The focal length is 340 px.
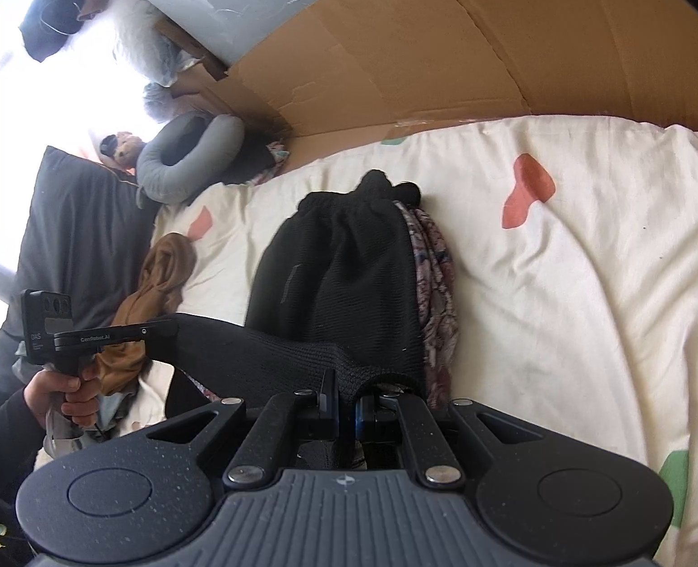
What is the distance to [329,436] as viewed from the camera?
89 mm

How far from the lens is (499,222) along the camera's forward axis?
9.33 inches

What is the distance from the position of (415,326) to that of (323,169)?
0.320 m

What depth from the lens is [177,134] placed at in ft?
2.221

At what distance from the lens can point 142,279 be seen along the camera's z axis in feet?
2.246

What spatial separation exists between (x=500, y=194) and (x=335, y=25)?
295 millimetres

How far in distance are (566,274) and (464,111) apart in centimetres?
26.2

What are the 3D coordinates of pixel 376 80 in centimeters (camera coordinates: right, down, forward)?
(3.6, -27.4, 39.3)

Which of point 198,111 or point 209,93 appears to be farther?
point 198,111

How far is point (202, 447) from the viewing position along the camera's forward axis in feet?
0.204

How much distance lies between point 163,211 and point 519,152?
0.752 m

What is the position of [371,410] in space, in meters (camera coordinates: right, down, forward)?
(0.007, 0.037, 0.094)

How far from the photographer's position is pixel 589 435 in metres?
0.130

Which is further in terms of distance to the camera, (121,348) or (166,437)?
(121,348)

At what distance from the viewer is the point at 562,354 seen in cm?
16.3

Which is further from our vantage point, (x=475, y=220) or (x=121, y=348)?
(x=121, y=348)

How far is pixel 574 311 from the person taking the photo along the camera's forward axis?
0.548 feet
